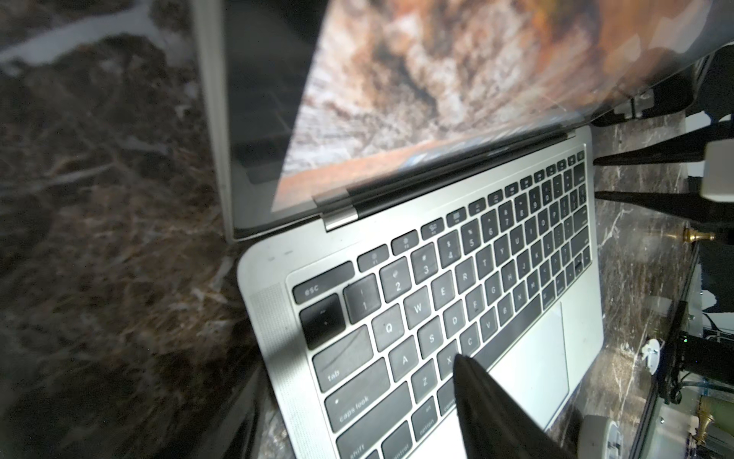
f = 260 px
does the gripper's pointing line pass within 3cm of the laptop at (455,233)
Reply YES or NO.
NO.

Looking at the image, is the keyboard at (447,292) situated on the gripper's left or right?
Right.

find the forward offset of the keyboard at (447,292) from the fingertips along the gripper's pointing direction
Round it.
2in.

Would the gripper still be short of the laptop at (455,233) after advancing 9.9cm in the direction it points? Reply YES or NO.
NO.

